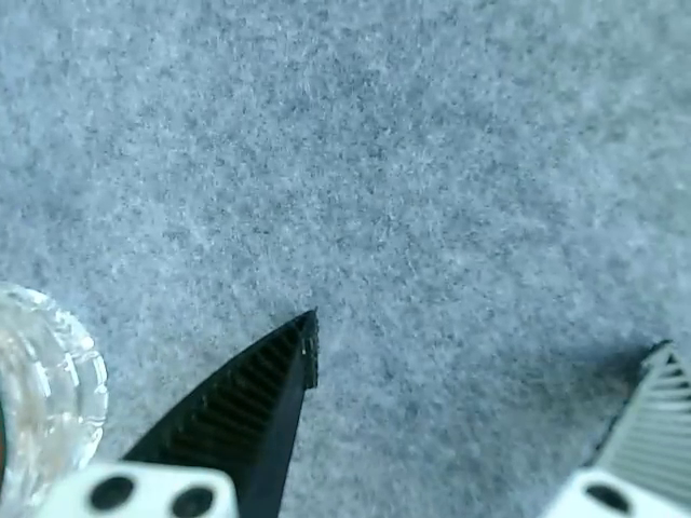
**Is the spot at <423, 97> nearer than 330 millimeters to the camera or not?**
yes

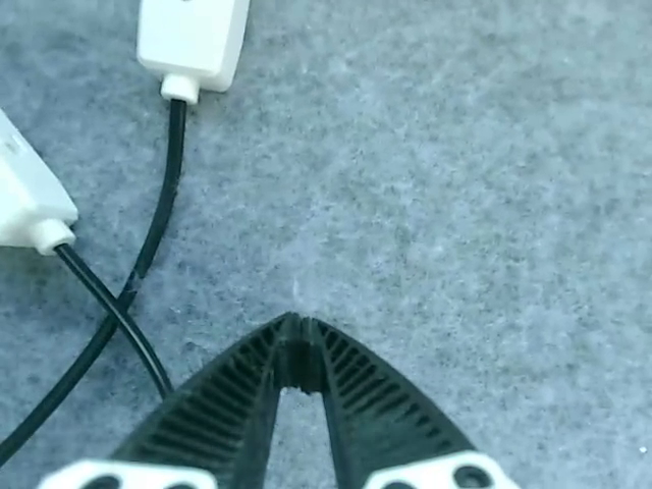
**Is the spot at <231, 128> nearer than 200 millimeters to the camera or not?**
yes

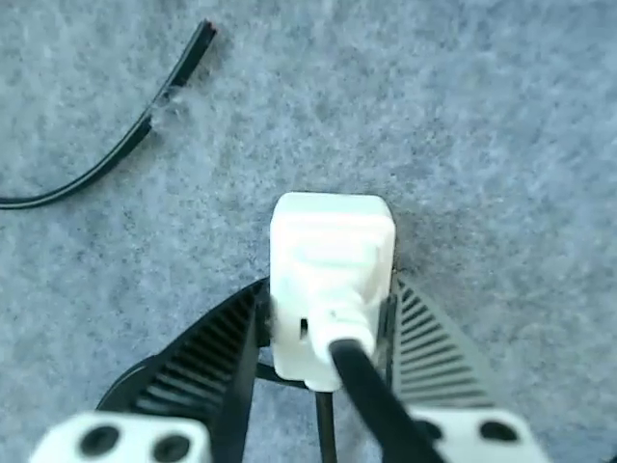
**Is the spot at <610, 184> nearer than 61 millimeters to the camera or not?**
no

